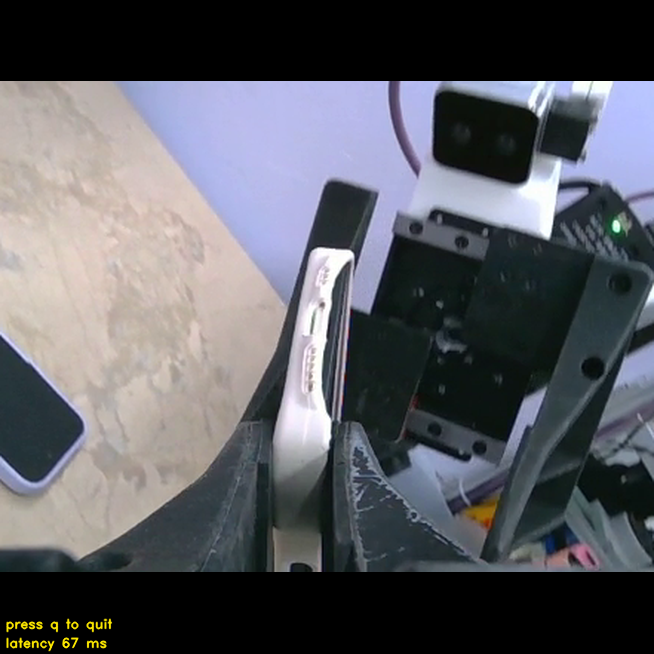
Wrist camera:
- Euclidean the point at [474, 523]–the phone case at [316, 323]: 850 millimetres
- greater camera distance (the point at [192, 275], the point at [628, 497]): the point at [628, 497]
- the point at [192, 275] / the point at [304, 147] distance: 224 millimetres
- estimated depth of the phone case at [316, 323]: 146 millimetres
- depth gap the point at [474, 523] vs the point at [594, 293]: 691 millimetres
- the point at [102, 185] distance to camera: 631 millimetres
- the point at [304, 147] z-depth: 775 millimetres
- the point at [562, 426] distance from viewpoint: 206 millimetres
